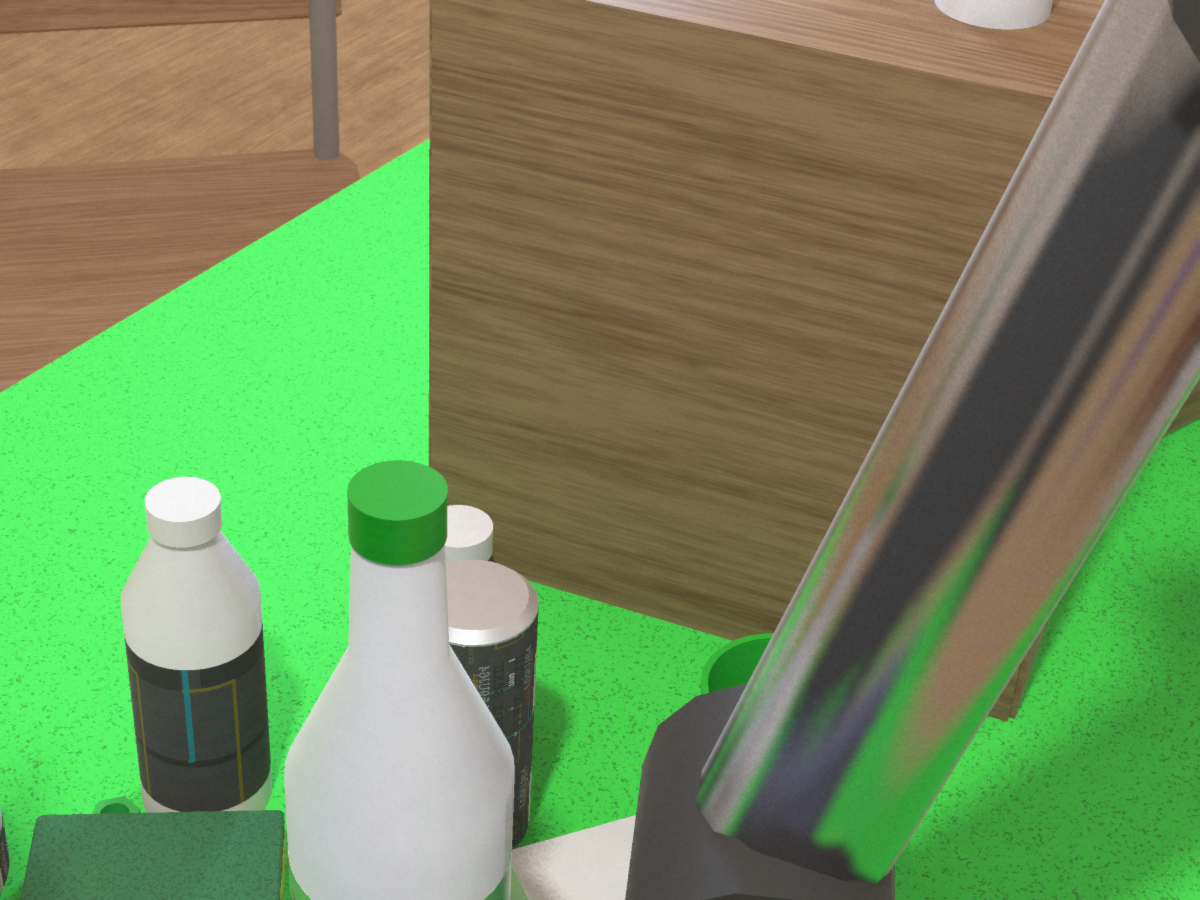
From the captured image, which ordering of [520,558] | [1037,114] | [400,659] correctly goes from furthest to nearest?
[520,558] → [1037,114] → [400,659]

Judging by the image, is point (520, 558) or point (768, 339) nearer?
point (768, 339)

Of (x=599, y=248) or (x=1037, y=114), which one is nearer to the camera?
(x=1037, y=114)

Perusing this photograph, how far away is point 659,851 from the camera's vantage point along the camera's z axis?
65.7 cm

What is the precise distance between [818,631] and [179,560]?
329mm

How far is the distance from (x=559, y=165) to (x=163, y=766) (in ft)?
1.028

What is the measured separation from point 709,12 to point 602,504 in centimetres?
26.1

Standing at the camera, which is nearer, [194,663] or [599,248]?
[194,663]

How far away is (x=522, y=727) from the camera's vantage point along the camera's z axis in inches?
33.91

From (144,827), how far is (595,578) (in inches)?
10.68

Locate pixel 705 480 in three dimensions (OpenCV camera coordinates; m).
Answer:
(0.050, 0.014, 0.980)

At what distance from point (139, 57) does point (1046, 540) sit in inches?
122.87

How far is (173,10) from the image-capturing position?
83.04 inches

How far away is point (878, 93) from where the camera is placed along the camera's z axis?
0.840 metres

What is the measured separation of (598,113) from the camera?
89.4 cm

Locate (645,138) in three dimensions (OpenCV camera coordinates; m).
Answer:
(0.020, -0.135, 0.892)

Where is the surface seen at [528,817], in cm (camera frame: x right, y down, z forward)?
(-3.1, 16.1, 90.6)

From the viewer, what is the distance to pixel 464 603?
0.834 m

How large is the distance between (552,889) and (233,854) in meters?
0.134

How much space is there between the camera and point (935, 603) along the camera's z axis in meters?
0.569

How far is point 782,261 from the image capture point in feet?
2.951

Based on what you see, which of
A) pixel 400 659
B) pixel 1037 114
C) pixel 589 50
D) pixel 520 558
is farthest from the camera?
pixel 520 558

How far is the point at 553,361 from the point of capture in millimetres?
976
